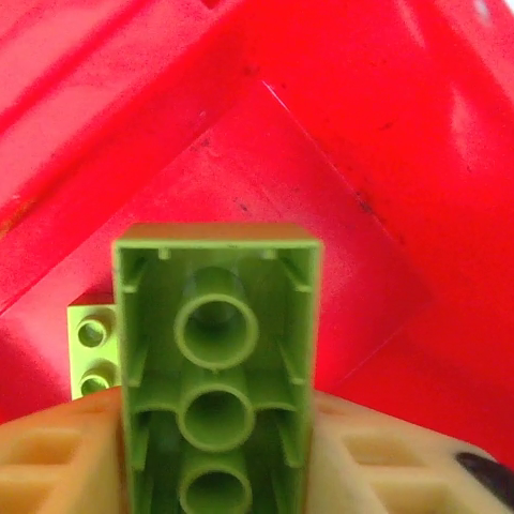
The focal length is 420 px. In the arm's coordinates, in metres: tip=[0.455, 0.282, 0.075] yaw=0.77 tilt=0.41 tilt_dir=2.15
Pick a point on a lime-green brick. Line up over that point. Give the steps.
Lime-green brick: at (215, 353)
Spot straight below the gripper: (213, 407)
Offset right in the picture ≈ -0.001 m
Offset up in the picture ≈ 0.018 m
Picture right, in the arm's axes = (cos(yaw), sin(yaw)) = (cos(0.77), sin(0.77)) = (0.718, 0.696)
Picture up, in the arm's axes = (-sin(yaw), cos(yaw)) = (-0.696, 0.718)
Move = offset right · picture right + offset up · picture up = -0.001 · (0.718, 0.696) + 0.018 · (-0.696, 0.718) = (-0.013, 0.012) m
Goal = tip + move = (0.455, 0.282) + (-0.013, 0.012) = (0.442, 0.294) m
Length of the move = √((-0.013)² + 0.012²) = 0.018 m
Already lined up (within 0.02 m)? 0.018 < 0.02, so yes
